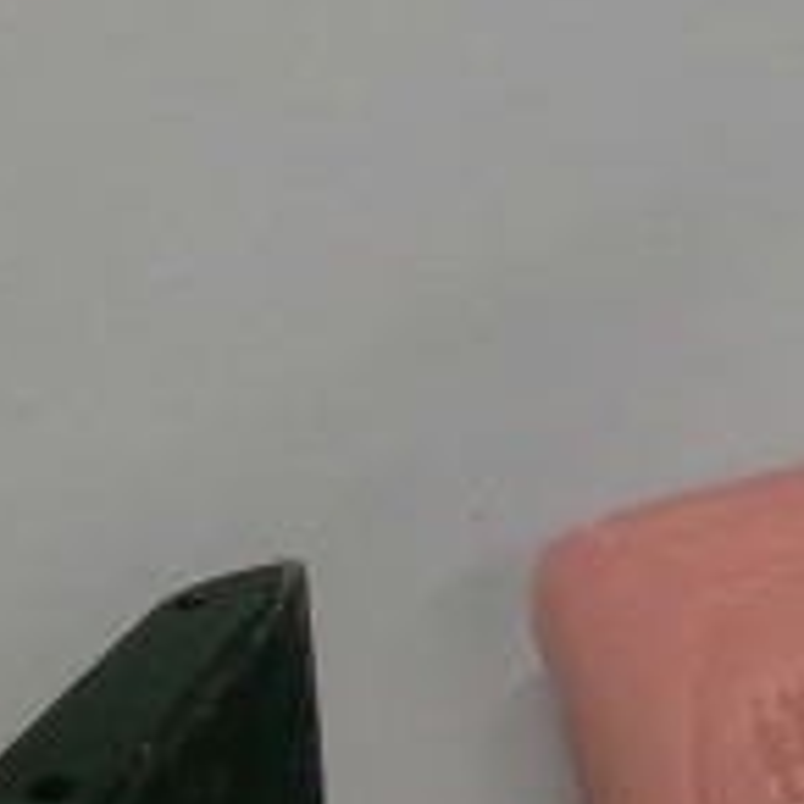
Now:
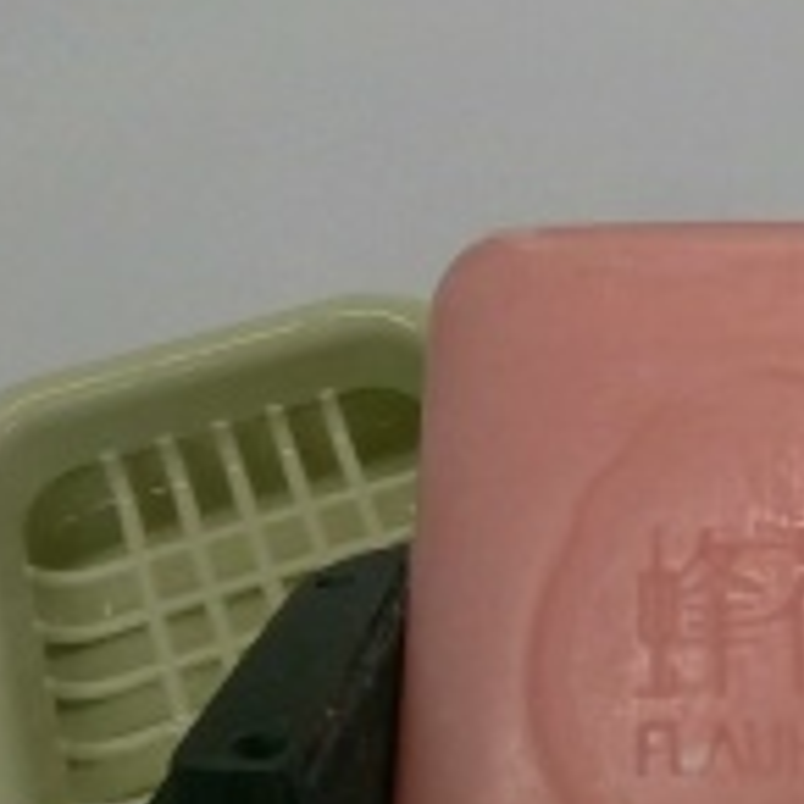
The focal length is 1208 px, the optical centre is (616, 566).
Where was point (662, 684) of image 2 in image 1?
moved
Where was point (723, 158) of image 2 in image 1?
[18, 296]
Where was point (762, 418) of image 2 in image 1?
moved
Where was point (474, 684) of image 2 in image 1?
moved
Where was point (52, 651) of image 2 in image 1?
out of view
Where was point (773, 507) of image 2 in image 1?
moved
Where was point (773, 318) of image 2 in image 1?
moved
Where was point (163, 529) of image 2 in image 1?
out of view
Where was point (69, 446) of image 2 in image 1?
out of view
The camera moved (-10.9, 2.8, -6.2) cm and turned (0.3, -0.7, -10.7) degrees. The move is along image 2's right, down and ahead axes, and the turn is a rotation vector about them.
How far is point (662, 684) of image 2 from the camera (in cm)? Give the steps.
Same point in image 1: it moved, so can't triangulate
Depth ≈ 7.1 cm
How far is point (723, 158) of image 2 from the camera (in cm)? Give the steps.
Same point in image 1: (18, 296)
Lens distortion: small
Without the rotation = (18, 296) rotated by (-0.3, 0.7, 10.7) degrees = (96, 200)
Shift in x = 96 - 723 = -627 px
Pixels from centre = 96 - 616 = -520 px
Depth = (focal length × move right - pixels from centre × move ahead) / shift = (1208 × (-10.9) - (-520) × (-6.2)) / (-627) = (-13167.2 - 3224) / (-627) = -16391.2 / (-627) = 26.1 cm
